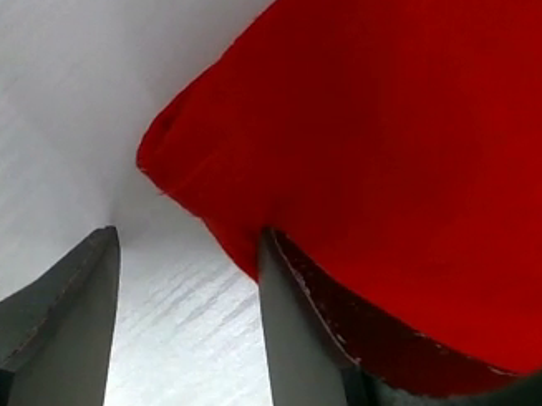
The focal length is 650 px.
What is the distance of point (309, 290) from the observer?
10.5 cm

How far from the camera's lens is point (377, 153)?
143 mm

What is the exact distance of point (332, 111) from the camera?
139 millimetres

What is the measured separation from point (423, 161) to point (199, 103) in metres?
0.050

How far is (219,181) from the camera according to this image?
14.3 cm

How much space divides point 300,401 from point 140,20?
8.1cm

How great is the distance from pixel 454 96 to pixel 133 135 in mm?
68

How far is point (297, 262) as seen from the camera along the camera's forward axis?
120 millimetres

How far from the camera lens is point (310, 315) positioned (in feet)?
0.310

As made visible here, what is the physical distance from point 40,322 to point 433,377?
0.168 ft

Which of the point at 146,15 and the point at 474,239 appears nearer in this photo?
the point at 146,15

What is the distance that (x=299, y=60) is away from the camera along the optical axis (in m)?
0.134

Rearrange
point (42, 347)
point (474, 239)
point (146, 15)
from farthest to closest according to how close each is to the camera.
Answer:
point (474, 239) → point (146, 15) → point (42, 347)

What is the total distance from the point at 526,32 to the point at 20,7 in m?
0.103

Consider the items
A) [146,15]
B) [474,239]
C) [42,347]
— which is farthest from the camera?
[474,239]

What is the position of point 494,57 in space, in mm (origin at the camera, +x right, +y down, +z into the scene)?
(45, -30, 137)

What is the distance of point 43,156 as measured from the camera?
0.140 m

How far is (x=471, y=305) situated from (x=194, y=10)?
94mm

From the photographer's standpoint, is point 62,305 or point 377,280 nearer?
point 62,305

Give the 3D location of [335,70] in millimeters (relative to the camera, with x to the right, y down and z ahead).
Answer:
(13, -27, 136)

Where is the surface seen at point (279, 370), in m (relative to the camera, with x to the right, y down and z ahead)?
(0.001, 0.029, 0.116)

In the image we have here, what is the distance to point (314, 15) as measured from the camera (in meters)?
0.131

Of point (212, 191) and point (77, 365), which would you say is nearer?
point (77, 365)
